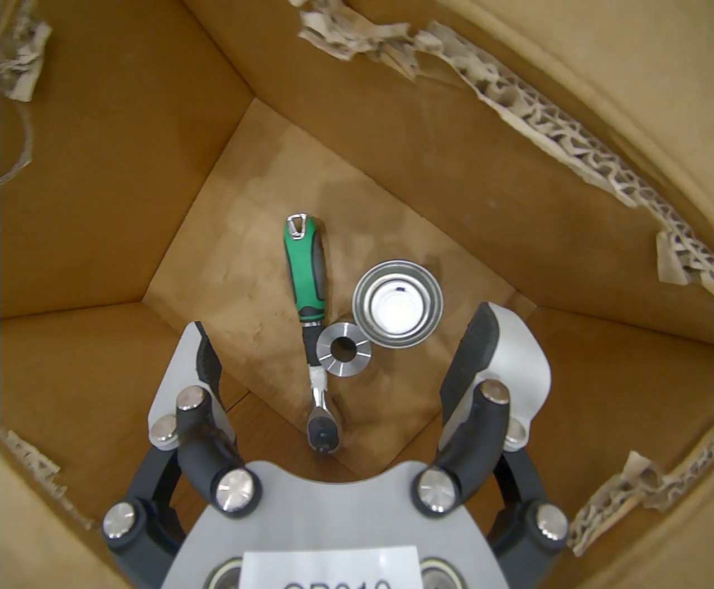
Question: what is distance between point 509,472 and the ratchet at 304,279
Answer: 175 millimetres

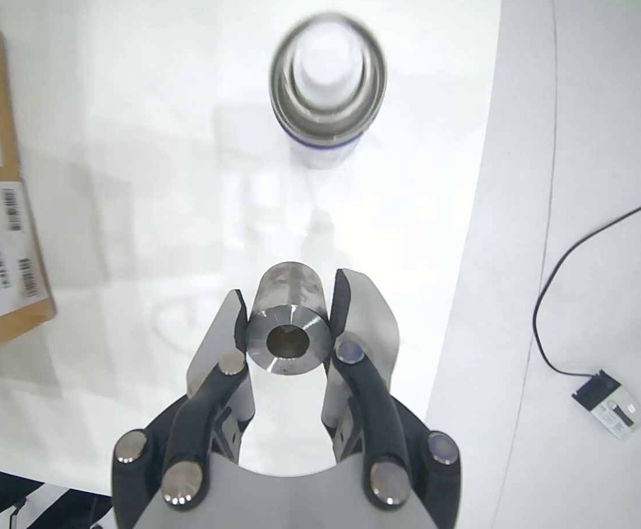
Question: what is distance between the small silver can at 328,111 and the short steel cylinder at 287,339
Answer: 88 millimetres

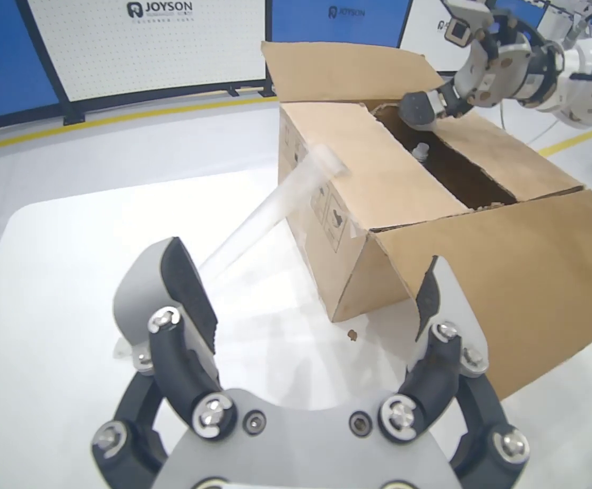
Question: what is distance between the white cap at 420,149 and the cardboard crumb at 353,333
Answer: 280 millimetres

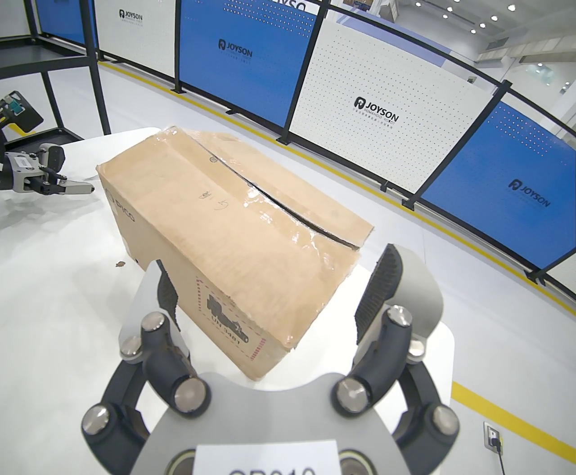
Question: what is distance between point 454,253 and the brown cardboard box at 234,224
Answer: 2183 millimetres

